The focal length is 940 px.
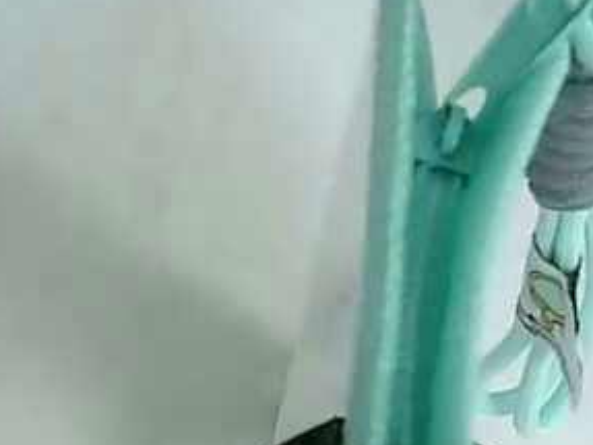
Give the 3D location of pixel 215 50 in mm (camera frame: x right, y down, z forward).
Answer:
(-26, -56, 320)

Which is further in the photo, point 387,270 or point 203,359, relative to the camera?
point 203,359

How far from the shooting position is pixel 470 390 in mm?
111

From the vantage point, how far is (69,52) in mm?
291

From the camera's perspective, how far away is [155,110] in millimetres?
301

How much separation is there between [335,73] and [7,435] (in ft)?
0.560

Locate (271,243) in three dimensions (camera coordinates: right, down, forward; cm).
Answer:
(-0.8, 0.7, 31.0)

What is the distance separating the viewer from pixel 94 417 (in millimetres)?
263

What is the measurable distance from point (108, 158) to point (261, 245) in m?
0.055

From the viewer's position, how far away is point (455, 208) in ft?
0.392

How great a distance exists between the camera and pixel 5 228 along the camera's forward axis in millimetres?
265

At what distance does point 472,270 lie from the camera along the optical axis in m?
0.116

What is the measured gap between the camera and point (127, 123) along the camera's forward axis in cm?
29.4

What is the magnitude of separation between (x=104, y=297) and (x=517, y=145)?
0.180 meters

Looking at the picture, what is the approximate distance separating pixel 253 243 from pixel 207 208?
0.019m

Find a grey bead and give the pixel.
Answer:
[589, 139]

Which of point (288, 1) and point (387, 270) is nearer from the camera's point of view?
point (387, 270)
